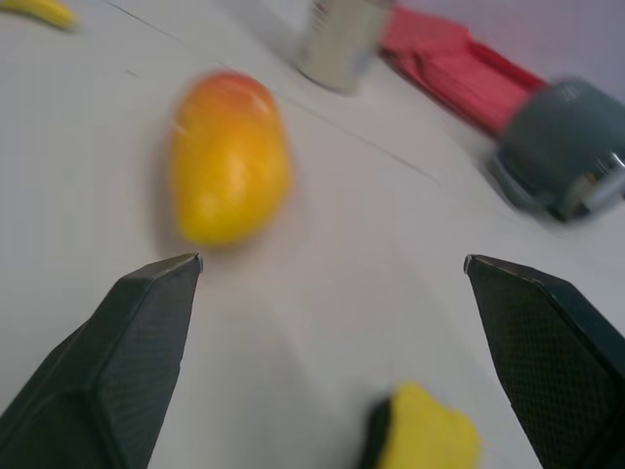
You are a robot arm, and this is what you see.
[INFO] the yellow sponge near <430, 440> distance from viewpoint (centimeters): 13.2
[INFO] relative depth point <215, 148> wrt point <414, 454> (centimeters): 3.8
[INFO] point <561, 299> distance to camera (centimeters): 6.7
